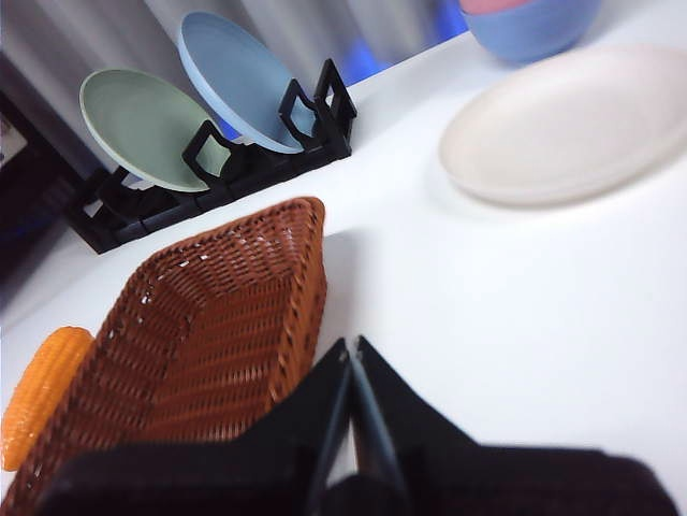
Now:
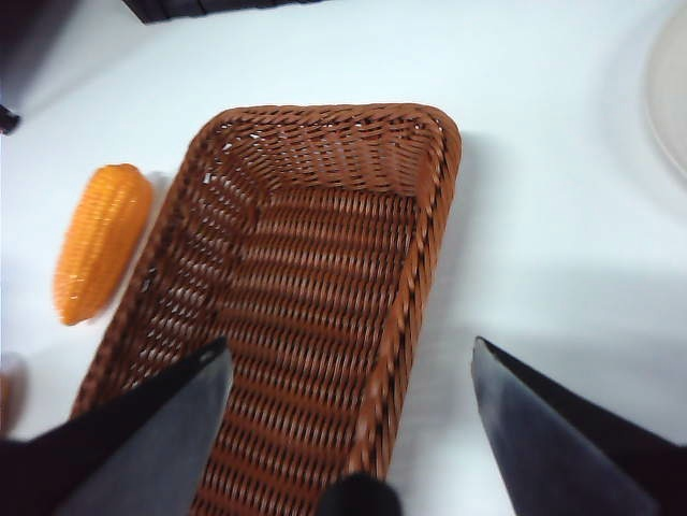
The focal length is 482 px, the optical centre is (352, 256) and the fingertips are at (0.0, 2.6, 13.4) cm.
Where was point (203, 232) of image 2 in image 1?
[140, 339]
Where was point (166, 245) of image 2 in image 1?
[107, 347]
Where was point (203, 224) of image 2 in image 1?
[140, 333]
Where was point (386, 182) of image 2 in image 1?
[286, 265]
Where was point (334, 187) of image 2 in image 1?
[249, 286]
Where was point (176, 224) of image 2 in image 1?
[116, 332]
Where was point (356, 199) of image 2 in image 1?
[267, 286]
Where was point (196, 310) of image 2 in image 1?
[134, 403]
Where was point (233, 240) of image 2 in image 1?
[167, 346]
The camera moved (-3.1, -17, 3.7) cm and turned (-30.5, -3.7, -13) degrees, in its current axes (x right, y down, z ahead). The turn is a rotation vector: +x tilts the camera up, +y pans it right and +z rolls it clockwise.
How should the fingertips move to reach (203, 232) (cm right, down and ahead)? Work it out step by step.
In image 1: (140, 339)
Lens distortion: small
Without the rotation = (140, 339) rotated by (30.5, 3.7, 13) degrees = (178, 26)
Disparity in y = 26 - 232 = -206 px
Pixels from centre = 26 - 256 = -230 px
Depth = (focal length * move down - pixels from centre * move ahead) / disparity = (482 * (-17) - (-230) * 3.7) / (-206) = (-8194 - (-851)) / (-206) = -7343 / (-206) = 35.6 cm
Right of the camera = (x - centre x) * depth / focal length = (203 - 352) * 35.6 / 482 = -11.0 cm
Down from the camera = (y - centre y) * depth / focal length = (232 - 256) * 35.6 / 482 = -1.8 cm
Offset = (right, down, depth) - fingertips = (-11.0, -1.8, 35.6) - (0.0, 2.6, 13.4) = (-11.0, -4.4, 22.2) cm
Would the fingertips close on that exact spot? no
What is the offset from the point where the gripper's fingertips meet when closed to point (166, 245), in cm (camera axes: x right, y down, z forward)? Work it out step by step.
In image 1: (107, 347)
Lens distortion: small
Without the rotation = (107, 347) rotated by (30.5, 3.7, 13) degrees = (145, 27)
Disparity in y = 27 - 245 = -218 px
Pixels from centre = 27 - 256 = -229 px
Depth = (focal length * move down - pixels from centre * move ahead) / disparity = (482 * (-17) - (-229) * 3.7) / (-218) = (-8194 - (-847.3)) / (-218) = -7346.7 / (-218) = 33.7 cm
Right of the camera = (x - centre x) * depth / focal length = (166 - 352) * 33.7 / 482 = -13.0 cm
Down from the camera = (y - centre y) * depth / focal length = (245 - 256) * 33.7 / 482 = -0.8 cm
Offset = (right, down, depth) - fingertips = (-13.0, -0.8, 33.7) - (0.0, 2.6, 13.4) = (-13.0, -3.4, 20.3) cm
Would the fingertips close on that exact spot? no
